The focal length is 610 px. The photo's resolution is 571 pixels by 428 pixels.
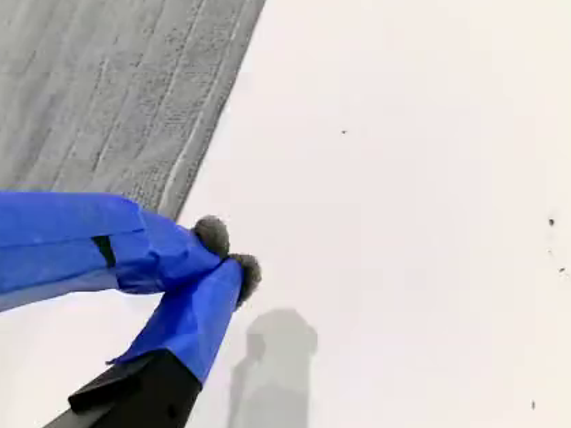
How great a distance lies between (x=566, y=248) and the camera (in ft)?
0.448

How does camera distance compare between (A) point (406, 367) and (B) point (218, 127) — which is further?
(B) point (218, 127)

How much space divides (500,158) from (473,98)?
1.9 centimetres

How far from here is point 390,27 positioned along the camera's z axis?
0.185 metres

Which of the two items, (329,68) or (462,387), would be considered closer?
(462,387)

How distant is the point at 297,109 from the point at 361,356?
80 millimetres

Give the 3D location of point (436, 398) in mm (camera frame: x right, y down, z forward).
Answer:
(34, 42, 142)

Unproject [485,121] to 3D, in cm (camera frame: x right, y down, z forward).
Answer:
(5.1, -2.3, 15.6)

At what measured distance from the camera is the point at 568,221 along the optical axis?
138 millimetres

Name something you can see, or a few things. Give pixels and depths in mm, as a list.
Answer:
- towel (112,27): 273 mm

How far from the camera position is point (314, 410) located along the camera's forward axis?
6.21 inches

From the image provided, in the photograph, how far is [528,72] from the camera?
15.4cm

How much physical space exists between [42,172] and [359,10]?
0.153m

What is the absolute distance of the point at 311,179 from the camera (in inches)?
7.12

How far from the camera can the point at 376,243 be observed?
0.163 m

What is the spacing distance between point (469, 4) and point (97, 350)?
6.04 inches

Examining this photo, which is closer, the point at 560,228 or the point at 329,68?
the point at 560,228

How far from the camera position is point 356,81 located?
18.5 centimetres
